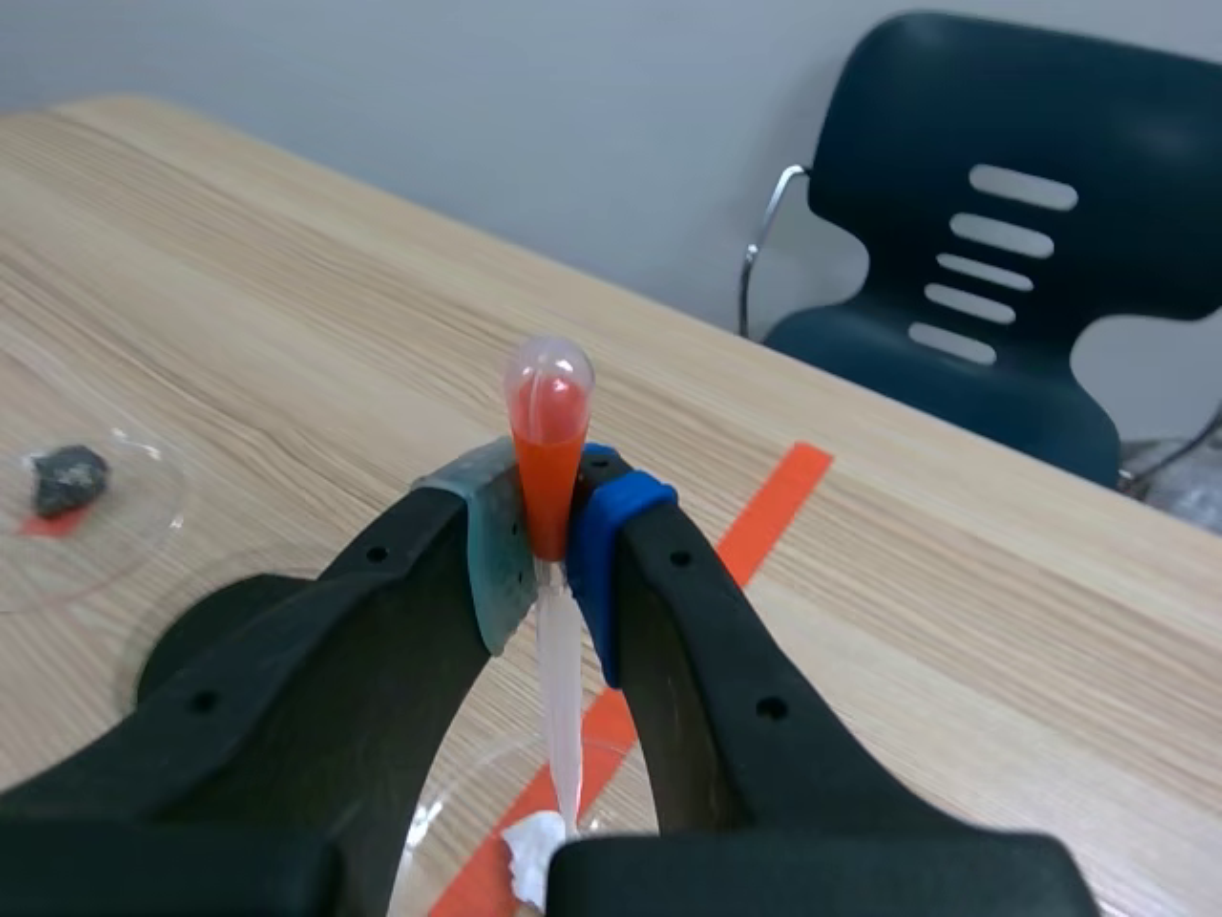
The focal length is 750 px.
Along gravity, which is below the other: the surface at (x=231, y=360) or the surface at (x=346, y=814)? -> The surface at (x=231, y=360)
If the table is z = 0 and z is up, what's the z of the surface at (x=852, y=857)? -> About 19cm
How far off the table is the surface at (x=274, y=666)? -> About 18cm
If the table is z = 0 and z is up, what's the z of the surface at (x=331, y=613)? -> About 17cm
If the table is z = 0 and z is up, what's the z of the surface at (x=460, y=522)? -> About 17cm
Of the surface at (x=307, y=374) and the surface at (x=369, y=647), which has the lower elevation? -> The surface at (x=307, y=374)
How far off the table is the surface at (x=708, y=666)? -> About 18cm
